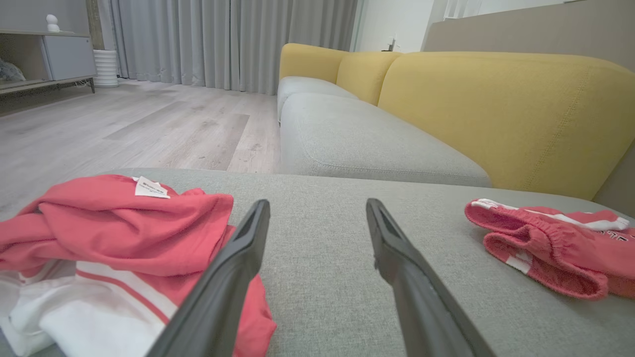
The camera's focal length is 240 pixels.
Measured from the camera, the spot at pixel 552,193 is 0.644m away.
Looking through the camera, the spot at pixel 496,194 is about 0.444m away.
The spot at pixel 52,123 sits 1.385m from the camera.
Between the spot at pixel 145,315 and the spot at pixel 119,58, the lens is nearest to the spot at pixel 145,315.
